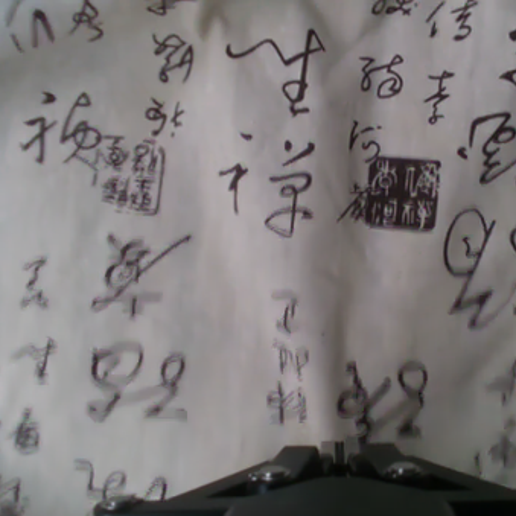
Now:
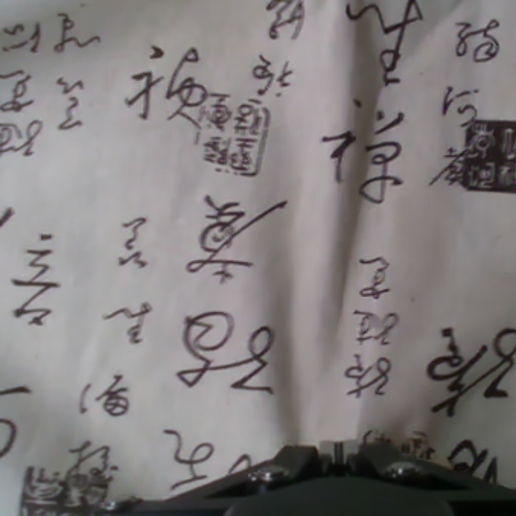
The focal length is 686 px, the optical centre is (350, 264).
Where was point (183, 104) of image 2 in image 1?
[78, 147]
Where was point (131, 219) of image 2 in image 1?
[31, 261]
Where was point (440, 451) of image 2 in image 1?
hidden
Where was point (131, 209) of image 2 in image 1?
[31, 251]
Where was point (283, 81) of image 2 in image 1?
[176, 121]
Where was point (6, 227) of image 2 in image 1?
out of view
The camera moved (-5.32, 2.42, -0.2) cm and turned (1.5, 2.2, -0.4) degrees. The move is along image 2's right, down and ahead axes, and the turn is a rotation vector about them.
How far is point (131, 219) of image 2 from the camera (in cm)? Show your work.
Match in image 1: (31, 261)
Lens distortion: small
Corrected for the turn = (31, 261) rotated by (-1.5, -2.2, 0.4) degrees = (-2, 277)
Parallax in x = -2 - 131 = -133 px
Pixels from centre = -2 - 350 = -352 px
Depth = (focal length * move right - pixels from centre * move ahead) / parallax = (686 * (-5.32) - (-352) * (-0.2)) / (-133) = (-3649.52 - 70.4) / (-133) = -3719.92 / (-133) = 28.0 cm
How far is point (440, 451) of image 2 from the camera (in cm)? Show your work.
Match in image 1: hidden, so can't triangulate
Depth ≈ 28.9 cm
